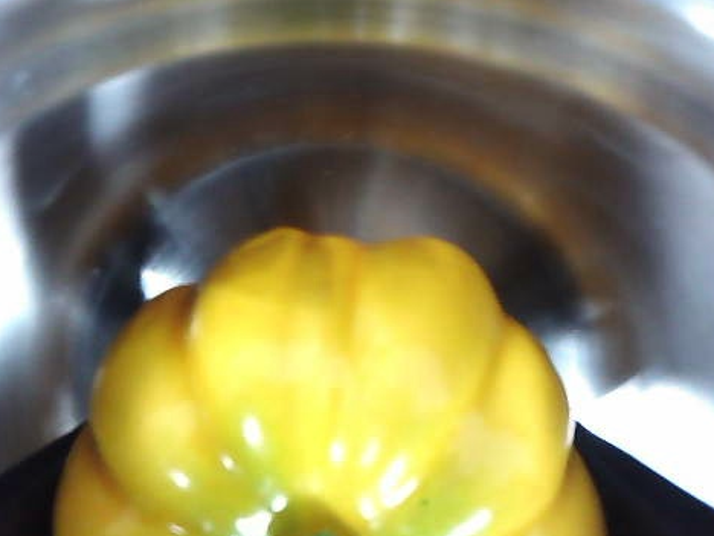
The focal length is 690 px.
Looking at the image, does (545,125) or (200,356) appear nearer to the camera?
(200,356)

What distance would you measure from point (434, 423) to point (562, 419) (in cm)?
2.0

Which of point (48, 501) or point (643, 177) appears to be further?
point (643, 177)

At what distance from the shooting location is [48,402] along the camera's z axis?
5.85 inches

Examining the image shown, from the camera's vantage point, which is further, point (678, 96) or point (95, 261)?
point (95, 261)

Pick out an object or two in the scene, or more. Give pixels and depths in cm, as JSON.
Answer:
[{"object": "pumpkin", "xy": [328, 500], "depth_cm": 7.8}]

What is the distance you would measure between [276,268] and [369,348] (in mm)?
18

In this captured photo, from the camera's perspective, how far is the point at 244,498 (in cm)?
7.9

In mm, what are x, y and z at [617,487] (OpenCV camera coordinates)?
(35, 30, 96)

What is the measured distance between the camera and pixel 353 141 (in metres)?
0.14

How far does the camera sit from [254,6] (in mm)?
129

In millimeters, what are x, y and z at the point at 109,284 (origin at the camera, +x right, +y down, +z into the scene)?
(-54, 4, 147)

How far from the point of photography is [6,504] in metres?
0.09

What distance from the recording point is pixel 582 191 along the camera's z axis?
5.36 inches

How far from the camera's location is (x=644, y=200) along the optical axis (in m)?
0.13

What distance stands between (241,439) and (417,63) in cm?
8.1

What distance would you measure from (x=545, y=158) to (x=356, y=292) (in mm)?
64

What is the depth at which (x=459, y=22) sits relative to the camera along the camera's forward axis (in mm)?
126
